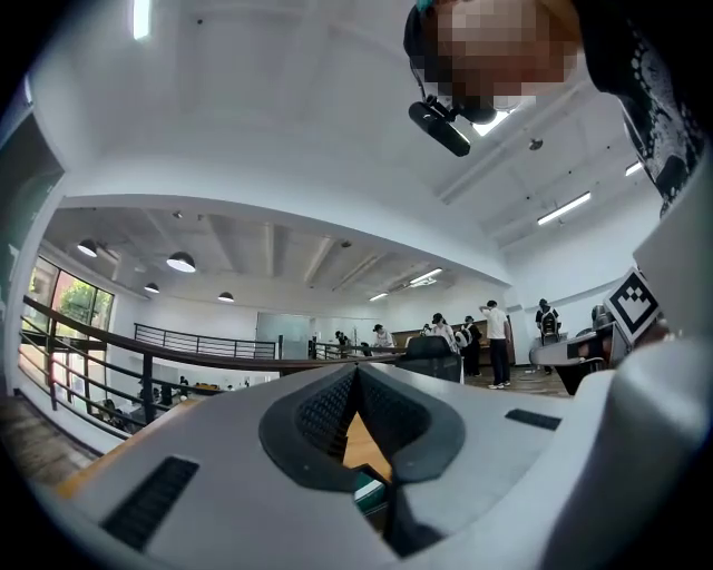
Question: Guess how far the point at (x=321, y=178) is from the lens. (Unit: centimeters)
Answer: 160.7 cm

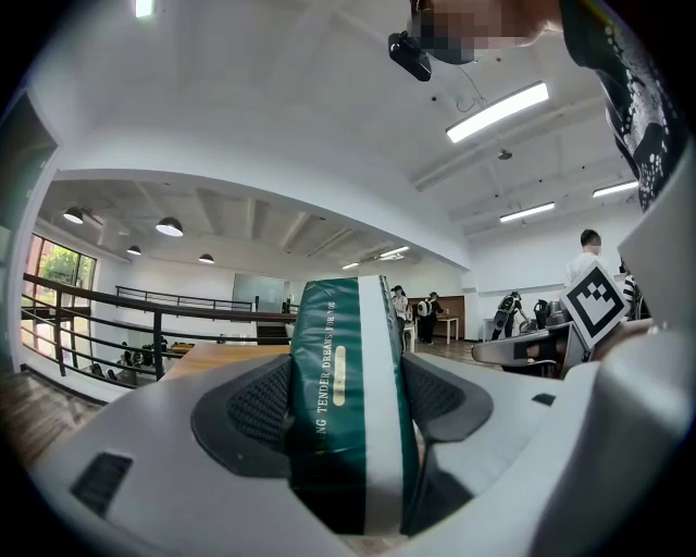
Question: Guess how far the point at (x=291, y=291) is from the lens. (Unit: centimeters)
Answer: 670.0 cm

